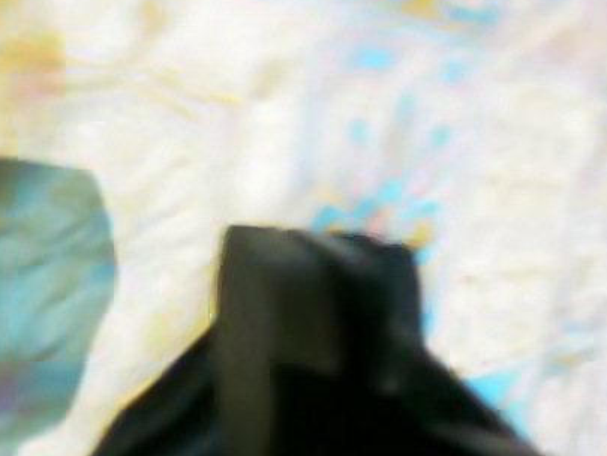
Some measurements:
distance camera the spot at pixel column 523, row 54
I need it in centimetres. 25.8cm
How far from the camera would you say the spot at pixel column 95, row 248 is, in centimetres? 12.9cm
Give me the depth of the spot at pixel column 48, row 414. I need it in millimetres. 123mm
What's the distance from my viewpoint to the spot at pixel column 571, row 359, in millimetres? 338mm
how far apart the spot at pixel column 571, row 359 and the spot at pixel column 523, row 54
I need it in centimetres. 13.5cm
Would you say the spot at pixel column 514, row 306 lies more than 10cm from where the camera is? yes
